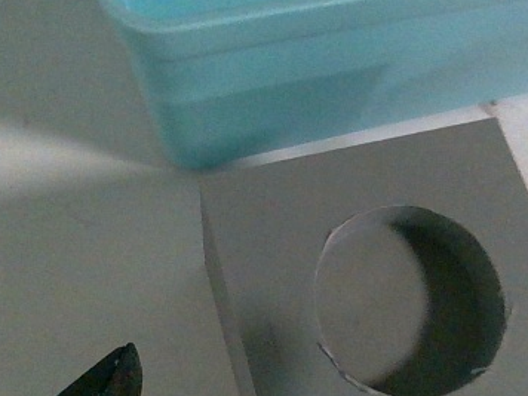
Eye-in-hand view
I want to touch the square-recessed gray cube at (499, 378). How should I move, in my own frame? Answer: 4 cm to the right, 4 cm down and 3 cm forward in the gripper frame.
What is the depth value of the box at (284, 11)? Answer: I'd estimate 15 cm.
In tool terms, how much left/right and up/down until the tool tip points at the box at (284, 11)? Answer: Go 2 cm to the left and 4 cm up.
